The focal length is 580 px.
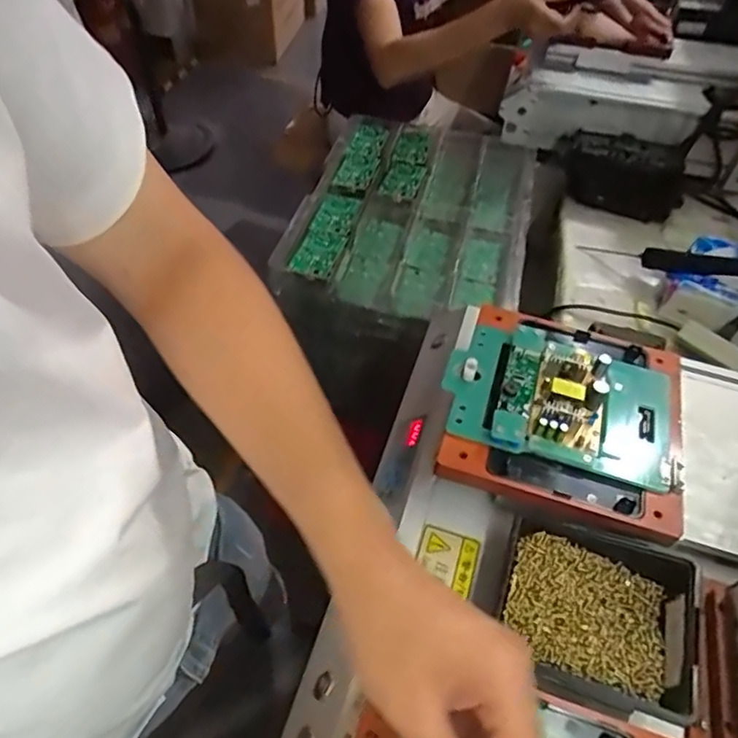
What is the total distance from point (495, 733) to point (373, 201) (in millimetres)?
895

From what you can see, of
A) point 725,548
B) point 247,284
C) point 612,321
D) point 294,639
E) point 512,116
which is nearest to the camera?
point 247,284

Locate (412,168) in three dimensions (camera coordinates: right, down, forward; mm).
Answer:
(78, -361, 1051)

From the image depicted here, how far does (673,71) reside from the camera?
109.8cm

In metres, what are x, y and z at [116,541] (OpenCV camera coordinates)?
(-0.144, 0.098, 0.333)

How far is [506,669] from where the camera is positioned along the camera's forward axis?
25.8 cm

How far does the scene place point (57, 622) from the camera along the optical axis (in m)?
0.303

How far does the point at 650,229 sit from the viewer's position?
41.35 inches

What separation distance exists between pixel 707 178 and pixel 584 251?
0.313 m

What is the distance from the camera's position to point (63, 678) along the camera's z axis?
308 mm

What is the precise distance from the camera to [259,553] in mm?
743

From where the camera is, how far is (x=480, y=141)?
1123 millimetres

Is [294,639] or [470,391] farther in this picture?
[294,639]

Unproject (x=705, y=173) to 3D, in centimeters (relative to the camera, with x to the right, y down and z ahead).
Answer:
(62.4, -36.3, 108.3)

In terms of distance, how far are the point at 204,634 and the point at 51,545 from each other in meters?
0.308

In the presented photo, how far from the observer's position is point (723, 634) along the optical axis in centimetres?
45.6

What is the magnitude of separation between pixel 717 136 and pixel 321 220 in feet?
2.301

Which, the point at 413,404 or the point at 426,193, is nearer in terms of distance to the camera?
the point at 413,404

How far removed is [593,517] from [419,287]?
0.493 m

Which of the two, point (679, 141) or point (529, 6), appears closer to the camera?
point (529, 6)

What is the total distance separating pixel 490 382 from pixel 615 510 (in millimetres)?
150

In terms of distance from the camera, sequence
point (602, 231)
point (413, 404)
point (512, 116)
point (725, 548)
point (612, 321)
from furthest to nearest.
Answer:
point (512, 116) > point (602, 231) > point (612, 321) > point (413, 404) > point (725, 548)

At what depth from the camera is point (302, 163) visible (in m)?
1.831
